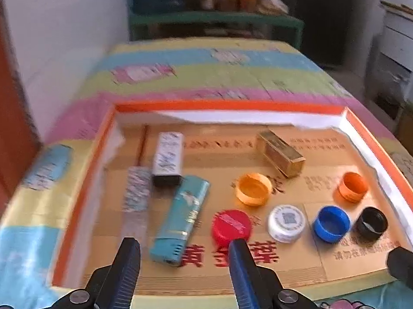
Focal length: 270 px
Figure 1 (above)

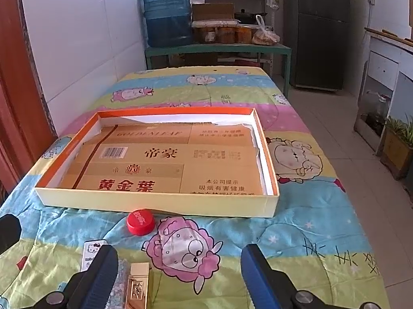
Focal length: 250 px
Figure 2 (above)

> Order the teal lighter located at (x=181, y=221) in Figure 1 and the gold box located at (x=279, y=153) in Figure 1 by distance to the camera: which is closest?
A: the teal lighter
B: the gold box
A: the teal lighter
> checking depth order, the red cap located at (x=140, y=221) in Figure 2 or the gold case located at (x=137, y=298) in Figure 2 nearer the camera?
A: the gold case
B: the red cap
A: the gold case
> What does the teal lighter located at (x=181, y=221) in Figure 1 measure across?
2.2 cm
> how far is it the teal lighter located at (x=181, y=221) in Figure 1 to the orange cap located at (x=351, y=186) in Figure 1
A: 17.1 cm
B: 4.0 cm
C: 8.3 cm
A: 17.1 cm
